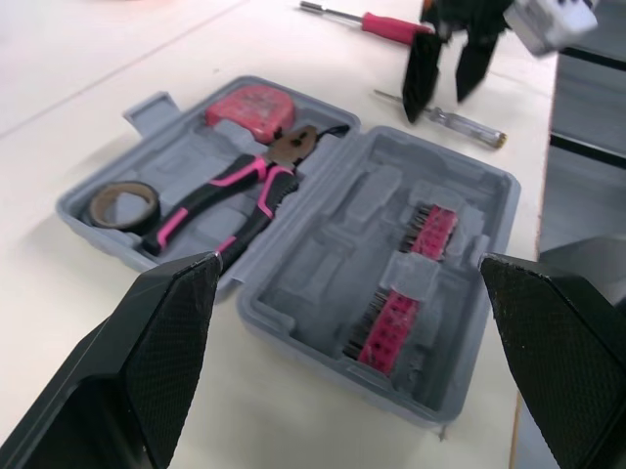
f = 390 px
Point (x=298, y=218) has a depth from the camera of 9.4 inches.
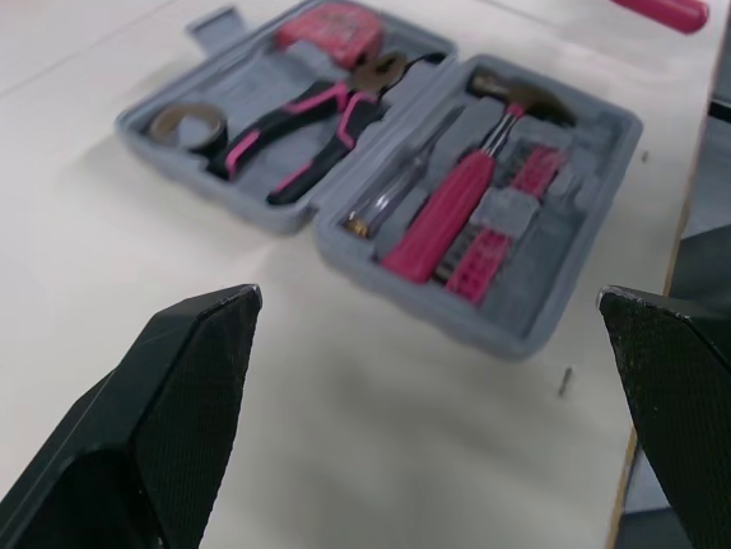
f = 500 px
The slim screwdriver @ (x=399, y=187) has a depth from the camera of 10.3 inches.
